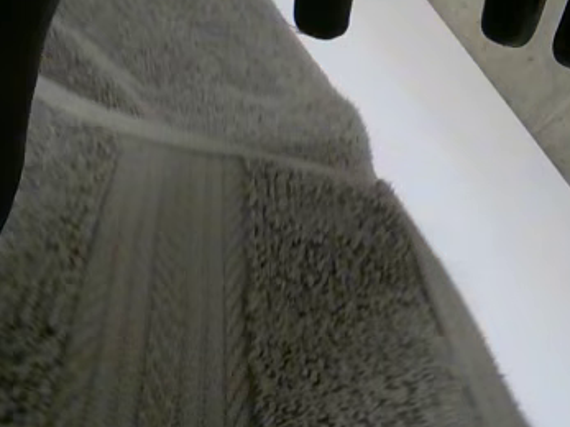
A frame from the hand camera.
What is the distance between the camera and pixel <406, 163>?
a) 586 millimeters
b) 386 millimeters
b)
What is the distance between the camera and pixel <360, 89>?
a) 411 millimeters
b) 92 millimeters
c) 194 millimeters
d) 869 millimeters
a)
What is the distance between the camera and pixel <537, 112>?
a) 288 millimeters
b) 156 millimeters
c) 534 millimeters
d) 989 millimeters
c)
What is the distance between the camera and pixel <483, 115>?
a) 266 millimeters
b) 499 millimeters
b)
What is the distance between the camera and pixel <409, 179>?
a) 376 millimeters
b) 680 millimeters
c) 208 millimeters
a)
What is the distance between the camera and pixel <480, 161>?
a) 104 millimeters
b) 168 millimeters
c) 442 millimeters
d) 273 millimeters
c)
